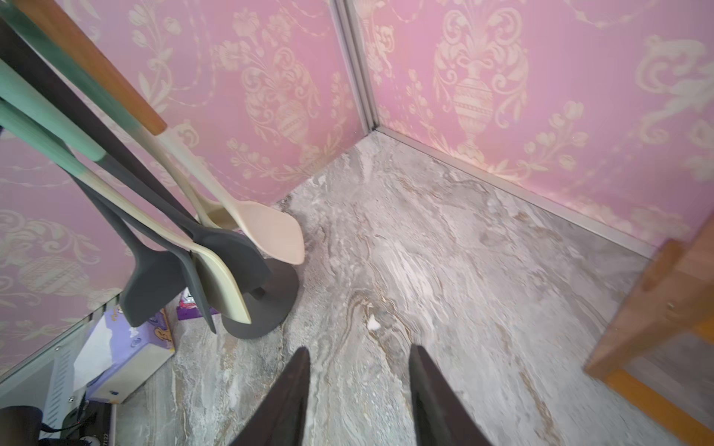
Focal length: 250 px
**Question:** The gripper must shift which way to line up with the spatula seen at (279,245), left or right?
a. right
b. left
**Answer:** b

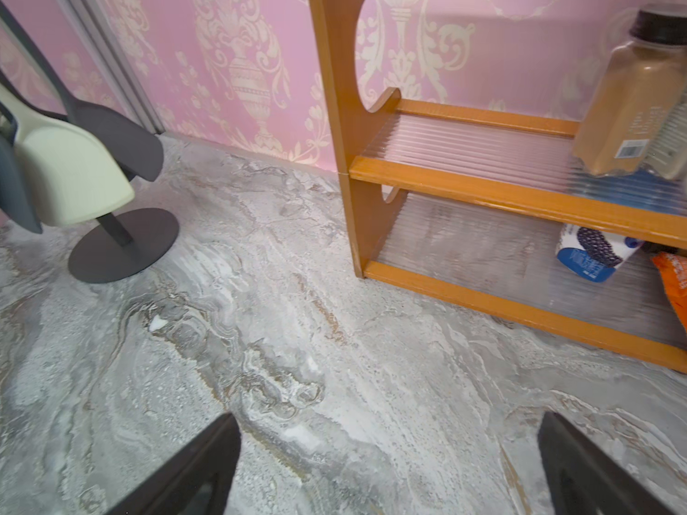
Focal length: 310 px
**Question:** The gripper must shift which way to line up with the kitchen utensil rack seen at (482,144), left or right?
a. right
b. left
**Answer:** a

